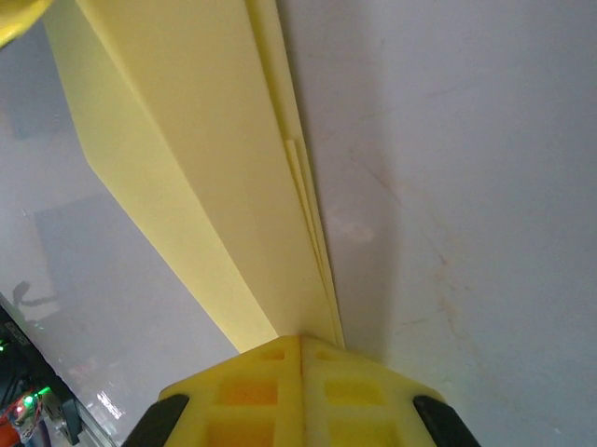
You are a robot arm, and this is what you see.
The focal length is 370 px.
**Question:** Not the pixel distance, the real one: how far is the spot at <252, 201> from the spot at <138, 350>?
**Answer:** The estimated distance from the spot at <138, 350> to the spot at <252, 201> is 125 mm.

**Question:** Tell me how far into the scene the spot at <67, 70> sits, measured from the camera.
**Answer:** From the viewpoint of this photo, the spot at <67, 70> is 122 mm away.

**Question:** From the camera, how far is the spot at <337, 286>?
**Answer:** Seen from the camera, the spot at <337, 286> lies at a depth of 81 mm.

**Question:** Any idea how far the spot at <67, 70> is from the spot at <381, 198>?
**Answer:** The 3D distance between the spot at <67, 70> and the spot at <381, 198> comes to 117 mm.

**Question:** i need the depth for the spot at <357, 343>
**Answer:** The camera is separated from the spot at <357, 343> by 83 mm.

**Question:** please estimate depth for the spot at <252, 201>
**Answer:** In camera coordinates, the spot at <252, 201> has a depth of 86 mm.

